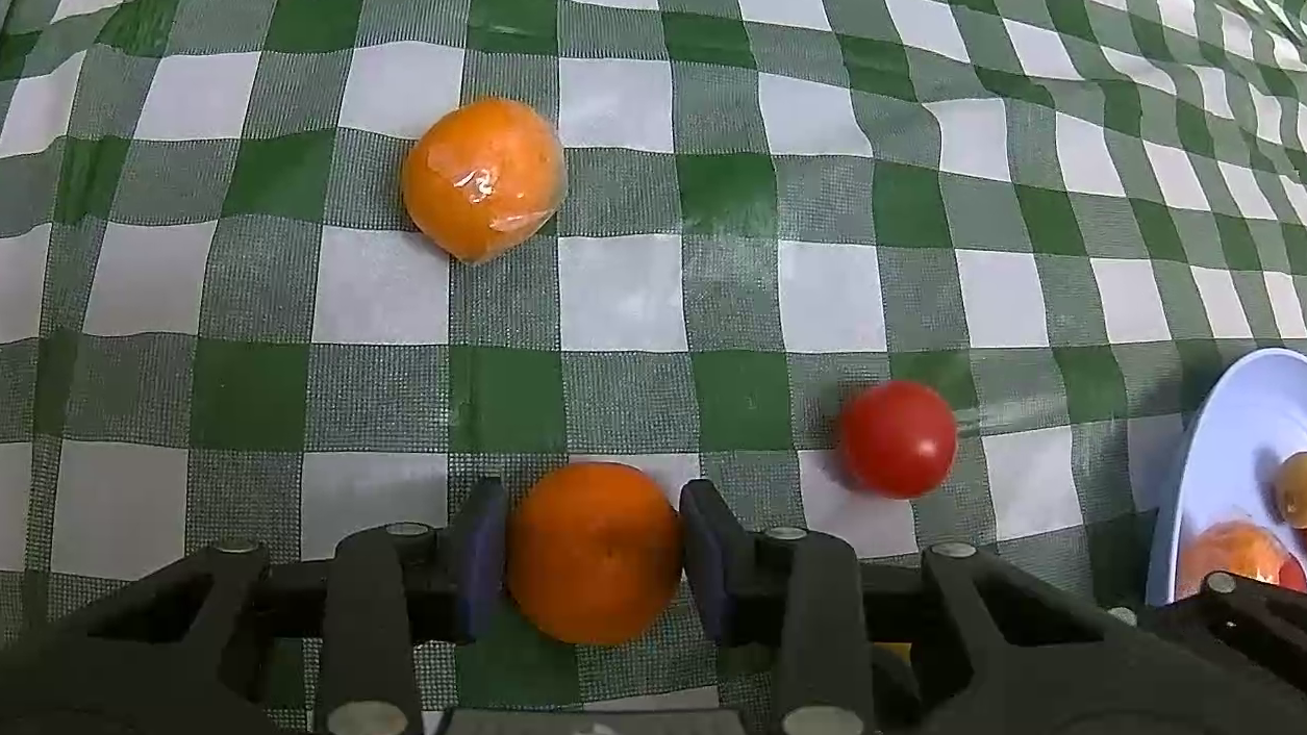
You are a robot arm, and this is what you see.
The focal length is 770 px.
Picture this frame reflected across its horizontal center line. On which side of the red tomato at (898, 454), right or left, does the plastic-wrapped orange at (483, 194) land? left
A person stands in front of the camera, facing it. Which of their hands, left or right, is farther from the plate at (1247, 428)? right
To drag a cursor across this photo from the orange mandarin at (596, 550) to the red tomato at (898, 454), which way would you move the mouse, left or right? right
